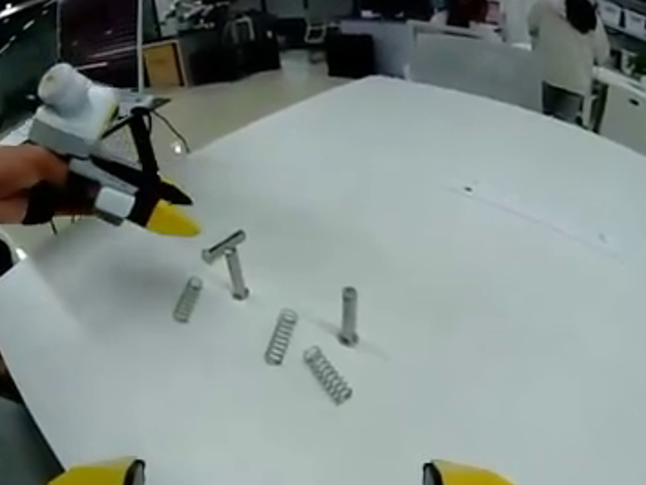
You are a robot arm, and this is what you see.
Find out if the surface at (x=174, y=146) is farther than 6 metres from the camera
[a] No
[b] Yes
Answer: a
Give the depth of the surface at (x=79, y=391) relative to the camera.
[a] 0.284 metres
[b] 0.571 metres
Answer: a
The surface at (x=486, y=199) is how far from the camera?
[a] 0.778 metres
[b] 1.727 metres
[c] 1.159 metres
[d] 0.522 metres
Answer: d
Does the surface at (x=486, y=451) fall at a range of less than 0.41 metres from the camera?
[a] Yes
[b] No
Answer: a
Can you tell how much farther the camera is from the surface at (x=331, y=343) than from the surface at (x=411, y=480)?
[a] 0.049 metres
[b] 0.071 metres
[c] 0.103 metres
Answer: c
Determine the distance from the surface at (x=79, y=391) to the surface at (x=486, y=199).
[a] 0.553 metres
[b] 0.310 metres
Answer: a
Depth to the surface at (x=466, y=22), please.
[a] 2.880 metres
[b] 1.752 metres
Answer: b
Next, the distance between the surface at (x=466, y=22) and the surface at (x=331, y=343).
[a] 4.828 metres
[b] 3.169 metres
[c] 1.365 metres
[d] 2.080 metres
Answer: d
